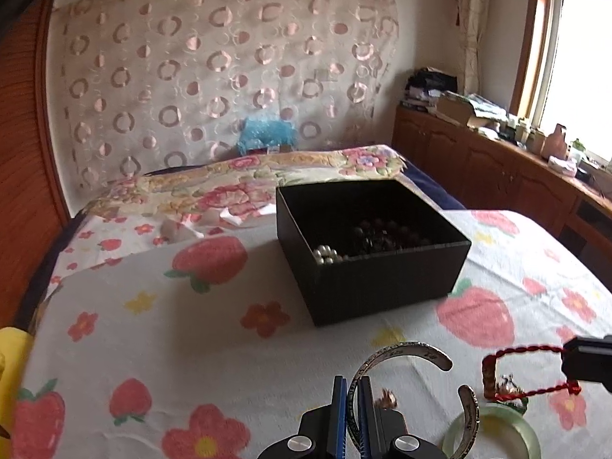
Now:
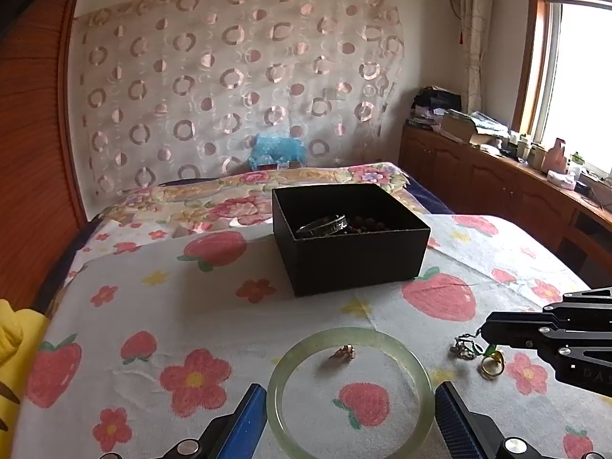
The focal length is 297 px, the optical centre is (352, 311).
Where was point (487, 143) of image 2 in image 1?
[485, 126]
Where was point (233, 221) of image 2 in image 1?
[224, 211]
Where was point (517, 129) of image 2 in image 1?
[515, 112]
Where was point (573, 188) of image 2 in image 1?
[574, 175]
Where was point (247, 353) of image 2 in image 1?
[265, 409]
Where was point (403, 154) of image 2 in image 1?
[397, 135]
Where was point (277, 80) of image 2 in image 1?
[266, 61]
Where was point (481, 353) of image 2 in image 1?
[525, 387]
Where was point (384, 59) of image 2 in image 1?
[377, 40]
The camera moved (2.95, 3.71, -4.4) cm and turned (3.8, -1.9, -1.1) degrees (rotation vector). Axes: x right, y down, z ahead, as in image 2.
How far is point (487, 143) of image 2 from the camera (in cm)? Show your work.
Same point in image 1: (485, 126)
Lens distortion: too large to triangulate
Depth ≈ 146.8 cm
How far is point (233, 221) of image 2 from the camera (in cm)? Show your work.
Same point in image 1: (224, 211)
Lens distortion: too large to triangulate
Depth ≈ 83.2 cm
